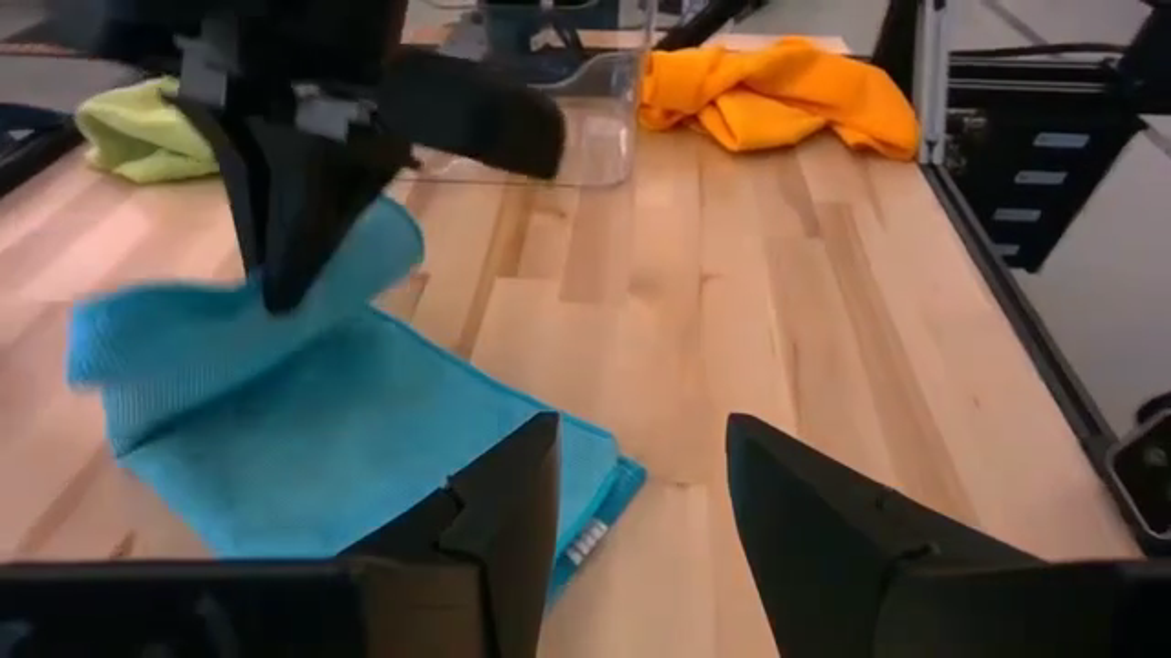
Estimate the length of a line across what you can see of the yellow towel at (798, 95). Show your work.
Physical size ~ 21.6 cm
Edges: (642, 87), (907, 101)
Size in pixels = sqrt((907 - 642)**2 + (101 - 87)**2) = 265 px
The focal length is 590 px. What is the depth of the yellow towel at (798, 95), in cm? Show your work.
Depth = focal length * physical size / size in pixels = 590 * 21.6 / 265 = 48.1 cm
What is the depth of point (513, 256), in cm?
39.8
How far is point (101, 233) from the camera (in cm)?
42.3
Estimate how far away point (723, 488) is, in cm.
27.6
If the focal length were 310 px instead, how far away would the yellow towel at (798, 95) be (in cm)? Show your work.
Depth = focal length * physical size / size in pixels = 310 * 21.6 / 265 = 25.3 cm
